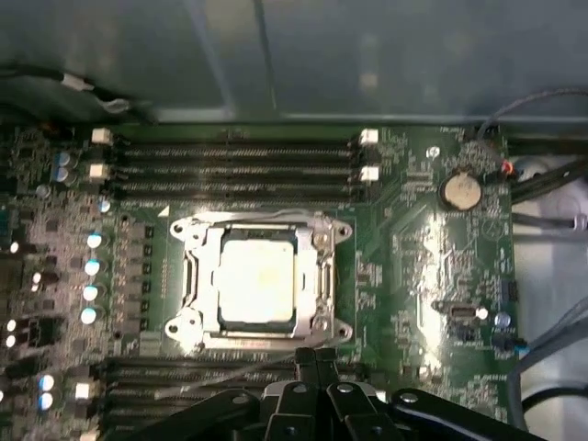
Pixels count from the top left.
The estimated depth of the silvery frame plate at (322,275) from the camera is 19.9 cm.
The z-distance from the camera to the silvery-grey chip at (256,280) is 19.7 cm.
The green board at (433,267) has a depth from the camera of 20.4 cm.
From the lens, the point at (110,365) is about 19.7 cm away.
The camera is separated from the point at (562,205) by 22.2 cm.
